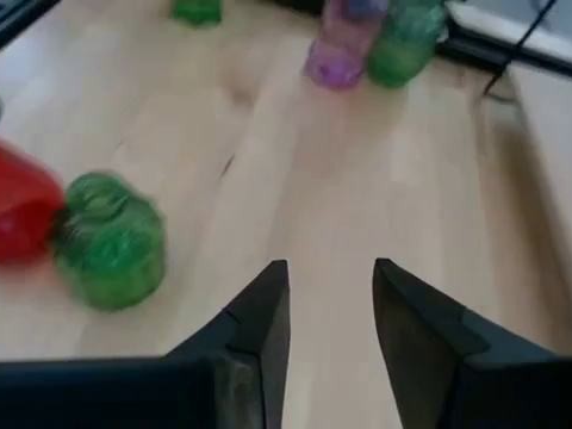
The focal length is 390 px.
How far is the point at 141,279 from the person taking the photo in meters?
0.232

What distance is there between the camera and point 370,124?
0.399 m

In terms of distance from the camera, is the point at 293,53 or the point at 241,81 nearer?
the point at 241,81

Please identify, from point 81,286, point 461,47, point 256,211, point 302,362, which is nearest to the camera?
point 81,286

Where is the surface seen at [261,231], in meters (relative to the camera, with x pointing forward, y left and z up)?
(0.296, 0.018, -0.013)

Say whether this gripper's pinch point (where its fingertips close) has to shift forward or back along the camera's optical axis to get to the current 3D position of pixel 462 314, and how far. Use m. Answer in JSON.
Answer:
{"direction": "back", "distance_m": 0.036}

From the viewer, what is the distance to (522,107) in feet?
1.325

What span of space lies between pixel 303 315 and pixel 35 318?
0.163 m

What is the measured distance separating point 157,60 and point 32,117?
13.1cm

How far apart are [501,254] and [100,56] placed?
41.0 cm

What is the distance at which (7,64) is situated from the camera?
1.125ft

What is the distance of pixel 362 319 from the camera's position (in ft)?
0.890

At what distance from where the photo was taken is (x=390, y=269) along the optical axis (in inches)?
3.81

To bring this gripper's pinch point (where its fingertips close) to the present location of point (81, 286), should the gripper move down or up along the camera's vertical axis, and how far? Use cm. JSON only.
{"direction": "down", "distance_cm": 2.2}

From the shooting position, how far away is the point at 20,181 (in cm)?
22.5

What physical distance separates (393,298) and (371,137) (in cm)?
32.2

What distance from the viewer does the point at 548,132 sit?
384 millimetres

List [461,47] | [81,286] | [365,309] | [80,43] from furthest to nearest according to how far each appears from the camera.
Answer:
[461,47] → [80,43] → [365,309] → [81,286]

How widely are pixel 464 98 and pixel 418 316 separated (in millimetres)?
465

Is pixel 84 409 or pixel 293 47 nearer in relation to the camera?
pixel 84 409

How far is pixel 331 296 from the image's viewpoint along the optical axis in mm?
277

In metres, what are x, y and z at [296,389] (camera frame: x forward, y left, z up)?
(0.236, -0.006, -0.106)

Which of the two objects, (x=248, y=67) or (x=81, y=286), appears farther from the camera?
(x=248, y=67)

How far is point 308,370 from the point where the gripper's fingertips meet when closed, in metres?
0.156

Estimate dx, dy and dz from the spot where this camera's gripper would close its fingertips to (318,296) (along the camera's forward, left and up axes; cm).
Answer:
(16.6, -1.1, -3.9)

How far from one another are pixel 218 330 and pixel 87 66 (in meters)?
0.376

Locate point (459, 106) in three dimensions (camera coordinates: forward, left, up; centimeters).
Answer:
(45.4, -20.4, 12.7)
